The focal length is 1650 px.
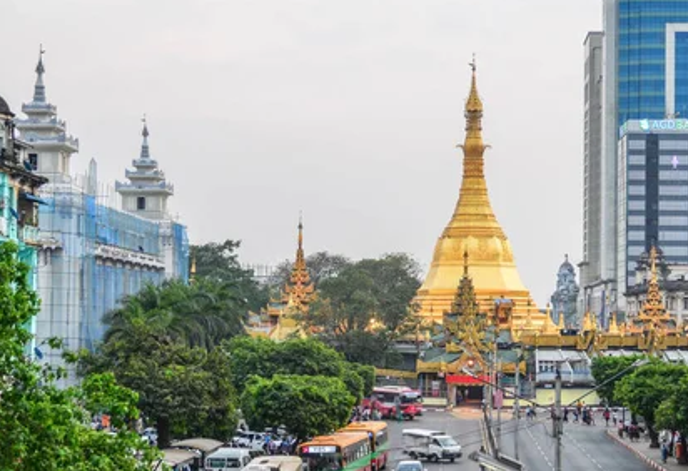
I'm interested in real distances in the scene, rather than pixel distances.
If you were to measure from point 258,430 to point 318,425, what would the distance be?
4.19 metres

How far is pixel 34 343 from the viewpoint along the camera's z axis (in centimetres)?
7244

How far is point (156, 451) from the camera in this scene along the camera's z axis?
99.0 ft

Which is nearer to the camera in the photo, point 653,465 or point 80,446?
point 80,446

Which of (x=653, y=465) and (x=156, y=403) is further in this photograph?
(x=653, y=465)

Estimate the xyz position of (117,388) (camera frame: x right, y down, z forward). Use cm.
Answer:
(-397, 268, 2896)

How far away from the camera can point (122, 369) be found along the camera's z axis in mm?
61590

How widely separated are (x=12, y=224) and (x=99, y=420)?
964 centimetres

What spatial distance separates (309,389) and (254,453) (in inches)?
153

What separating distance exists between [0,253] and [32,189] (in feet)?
137

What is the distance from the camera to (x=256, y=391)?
2702 inches

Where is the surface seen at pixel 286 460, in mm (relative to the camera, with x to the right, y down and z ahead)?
(-1831, 7141, 52309)

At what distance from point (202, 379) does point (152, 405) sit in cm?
226

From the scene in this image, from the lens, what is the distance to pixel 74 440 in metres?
26.8

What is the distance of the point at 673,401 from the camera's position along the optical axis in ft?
226

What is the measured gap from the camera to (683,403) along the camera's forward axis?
66919mm

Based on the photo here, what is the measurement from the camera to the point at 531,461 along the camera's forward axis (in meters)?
73.7

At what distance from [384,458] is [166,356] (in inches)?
568

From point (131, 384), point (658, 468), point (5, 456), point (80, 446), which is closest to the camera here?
point (5, 456)

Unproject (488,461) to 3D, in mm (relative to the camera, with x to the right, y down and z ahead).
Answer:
(1752, 2746, 19895)

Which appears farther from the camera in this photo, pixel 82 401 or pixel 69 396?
pixel 82 401

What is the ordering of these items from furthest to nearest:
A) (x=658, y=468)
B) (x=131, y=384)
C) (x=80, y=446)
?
(x=658, y=468), (x=131, y=384), (x=80, y=446)

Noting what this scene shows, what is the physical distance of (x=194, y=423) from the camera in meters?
62.1
